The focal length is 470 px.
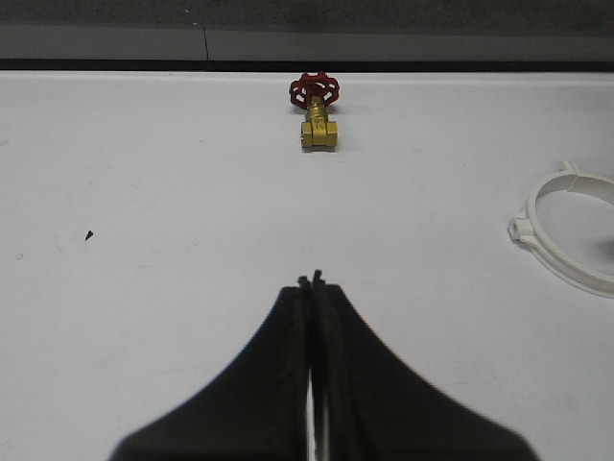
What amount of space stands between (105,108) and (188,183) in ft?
0.470

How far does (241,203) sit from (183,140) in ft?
0.328

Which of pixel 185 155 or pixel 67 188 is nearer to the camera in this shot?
pixel 67 188

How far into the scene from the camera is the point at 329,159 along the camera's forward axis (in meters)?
0.457

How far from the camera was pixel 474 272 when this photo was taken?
38.2 centimetres

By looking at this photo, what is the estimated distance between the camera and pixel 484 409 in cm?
31.3

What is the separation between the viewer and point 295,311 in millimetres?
108

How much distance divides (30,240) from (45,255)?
0.072 feet

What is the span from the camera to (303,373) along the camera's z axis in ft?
0.271

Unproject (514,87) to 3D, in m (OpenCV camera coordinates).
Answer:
(0.239, -0.140, 0.548)

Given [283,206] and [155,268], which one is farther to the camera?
[283,206]

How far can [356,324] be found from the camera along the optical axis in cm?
10.1

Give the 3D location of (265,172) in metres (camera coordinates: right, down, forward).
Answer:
(-0.040, -0.035, 0.441)

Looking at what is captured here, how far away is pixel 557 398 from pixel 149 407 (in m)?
0.270

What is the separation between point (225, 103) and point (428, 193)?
233 millimetres

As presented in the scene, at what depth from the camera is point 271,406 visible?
6.9 cm

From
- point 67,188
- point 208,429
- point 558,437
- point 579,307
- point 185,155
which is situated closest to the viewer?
point 208,429

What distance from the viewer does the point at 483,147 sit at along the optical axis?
0.480 m

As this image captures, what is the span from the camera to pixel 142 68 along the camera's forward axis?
1.758ft

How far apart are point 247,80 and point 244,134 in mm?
93

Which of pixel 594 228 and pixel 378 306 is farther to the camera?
pixel 594 228

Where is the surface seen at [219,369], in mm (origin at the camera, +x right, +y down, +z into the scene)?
(-60, 108, 320)

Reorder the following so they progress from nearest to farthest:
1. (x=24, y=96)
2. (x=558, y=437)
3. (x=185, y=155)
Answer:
(x=558, y=437) → (x=185, y=155) → (x=24, y=96)
